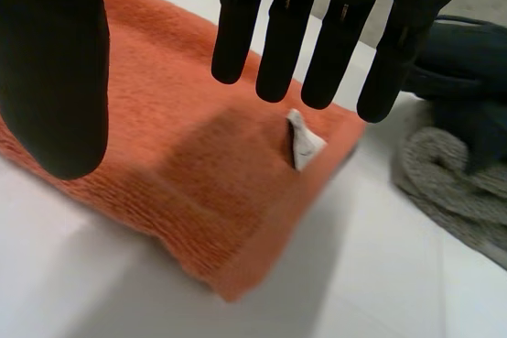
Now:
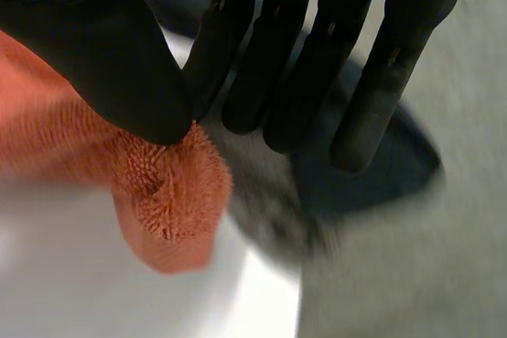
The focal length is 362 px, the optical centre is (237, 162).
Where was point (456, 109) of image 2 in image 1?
out of view
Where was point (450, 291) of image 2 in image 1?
out of view
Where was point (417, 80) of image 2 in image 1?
out of view
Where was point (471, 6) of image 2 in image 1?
out of view
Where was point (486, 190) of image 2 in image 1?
out of view
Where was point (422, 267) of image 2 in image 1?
out of view
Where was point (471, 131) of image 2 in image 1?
out of view
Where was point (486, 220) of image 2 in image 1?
out of view
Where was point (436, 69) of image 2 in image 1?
out of view
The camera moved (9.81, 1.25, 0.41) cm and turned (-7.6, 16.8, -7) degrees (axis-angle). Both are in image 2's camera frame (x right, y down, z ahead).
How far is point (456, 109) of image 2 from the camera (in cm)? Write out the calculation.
In image 1: out of view, so can't triangulate
Depth ≈ 66.4 cm
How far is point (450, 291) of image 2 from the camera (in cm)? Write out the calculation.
In image 1: out of view, so can't triangulate
Depth ≈ 93.1 cm
